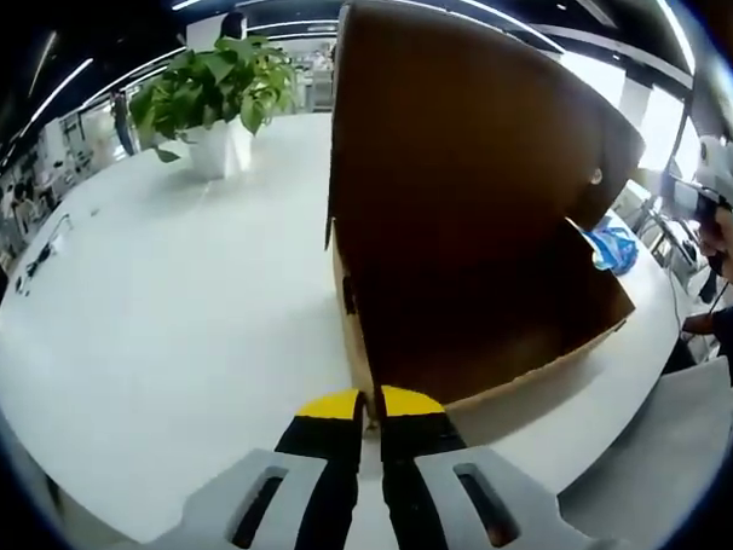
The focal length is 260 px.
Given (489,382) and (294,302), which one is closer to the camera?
(489,382)

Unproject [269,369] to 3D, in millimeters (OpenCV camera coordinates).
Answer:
(-86, 82, 202)

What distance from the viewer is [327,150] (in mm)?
551

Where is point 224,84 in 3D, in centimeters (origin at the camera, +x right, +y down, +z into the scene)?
(-24.0, -32.0, 28.7)

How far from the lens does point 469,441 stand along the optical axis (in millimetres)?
165

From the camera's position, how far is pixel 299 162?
1.626 ft

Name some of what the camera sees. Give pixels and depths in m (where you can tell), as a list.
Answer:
- brown cardboard shoe box (483, 351): 0.218 m
- lid (457, 145)
- potted plant (212, 92): 0.284 m
- white table (167, 290): 0.247 m

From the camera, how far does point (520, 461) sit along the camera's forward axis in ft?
0.480

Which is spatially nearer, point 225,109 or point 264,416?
point 264,416

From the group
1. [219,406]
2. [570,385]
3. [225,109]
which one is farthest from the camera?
[225,109]

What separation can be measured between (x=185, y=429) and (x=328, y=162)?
0.512 metres

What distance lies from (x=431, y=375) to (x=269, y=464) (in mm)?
174

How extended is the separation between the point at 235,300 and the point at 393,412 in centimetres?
22.2

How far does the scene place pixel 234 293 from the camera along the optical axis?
0.836ft

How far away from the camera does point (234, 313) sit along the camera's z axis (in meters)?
0.237

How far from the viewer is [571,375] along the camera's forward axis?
7.86 inches

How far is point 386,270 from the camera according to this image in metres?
0.244

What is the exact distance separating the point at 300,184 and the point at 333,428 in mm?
421
